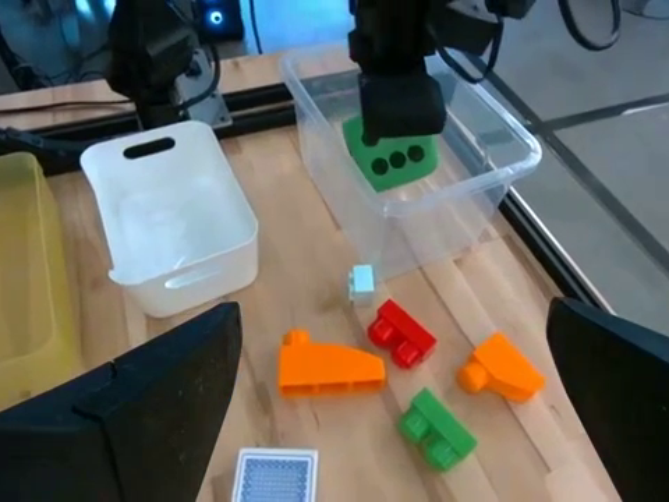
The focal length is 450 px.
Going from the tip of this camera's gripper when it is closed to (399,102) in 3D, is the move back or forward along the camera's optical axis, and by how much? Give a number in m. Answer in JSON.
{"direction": "forward", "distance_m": 0.219}

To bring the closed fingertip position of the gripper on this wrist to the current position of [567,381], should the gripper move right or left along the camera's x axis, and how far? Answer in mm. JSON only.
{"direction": "right", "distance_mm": 34}

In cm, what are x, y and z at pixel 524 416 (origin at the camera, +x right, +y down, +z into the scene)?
(18.0, 15.6, 41.7)

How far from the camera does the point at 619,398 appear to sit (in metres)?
0.080

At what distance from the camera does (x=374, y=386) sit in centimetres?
41.9

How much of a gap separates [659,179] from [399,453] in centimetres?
205.2

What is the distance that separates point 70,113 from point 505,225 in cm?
60.3

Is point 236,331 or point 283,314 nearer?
point 236,331

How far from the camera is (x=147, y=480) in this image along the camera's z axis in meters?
0.070

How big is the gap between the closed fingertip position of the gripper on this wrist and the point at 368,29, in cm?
29.8

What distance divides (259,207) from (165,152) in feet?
0.407

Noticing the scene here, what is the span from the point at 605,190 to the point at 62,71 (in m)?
2.326

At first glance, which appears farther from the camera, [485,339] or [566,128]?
[566,128]

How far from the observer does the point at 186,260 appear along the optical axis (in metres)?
0.509

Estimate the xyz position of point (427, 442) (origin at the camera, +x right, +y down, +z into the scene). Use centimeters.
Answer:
(8.0, 16.5, 38.6)

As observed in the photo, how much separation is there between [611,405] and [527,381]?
14.13 inches

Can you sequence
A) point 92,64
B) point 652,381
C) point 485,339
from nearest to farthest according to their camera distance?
point 652,381, point 485,339, point 92,64

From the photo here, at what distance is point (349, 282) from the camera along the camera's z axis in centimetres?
50.1

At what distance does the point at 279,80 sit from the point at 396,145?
1.150ft

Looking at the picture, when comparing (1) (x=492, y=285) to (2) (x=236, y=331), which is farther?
(1) (x=492, y=285)

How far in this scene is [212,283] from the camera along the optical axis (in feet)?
1.489

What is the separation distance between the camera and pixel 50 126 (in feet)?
1.981

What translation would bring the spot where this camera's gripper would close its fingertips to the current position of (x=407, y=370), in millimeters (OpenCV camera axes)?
(55, 99, 334)

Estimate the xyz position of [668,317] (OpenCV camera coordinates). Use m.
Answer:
(1.143, 0.227, 1.477)

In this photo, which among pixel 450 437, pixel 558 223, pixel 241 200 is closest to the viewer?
pixel 450 437

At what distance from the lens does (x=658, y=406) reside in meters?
0.070

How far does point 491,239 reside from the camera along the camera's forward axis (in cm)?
54.1
